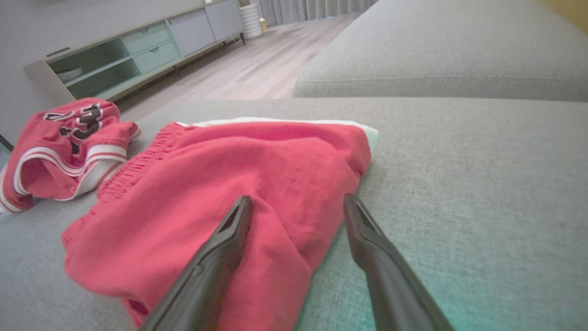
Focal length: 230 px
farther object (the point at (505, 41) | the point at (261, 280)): point at (505, 41)
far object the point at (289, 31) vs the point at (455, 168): point at (289, 31)
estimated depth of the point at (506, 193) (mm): 124
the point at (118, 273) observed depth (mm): 95
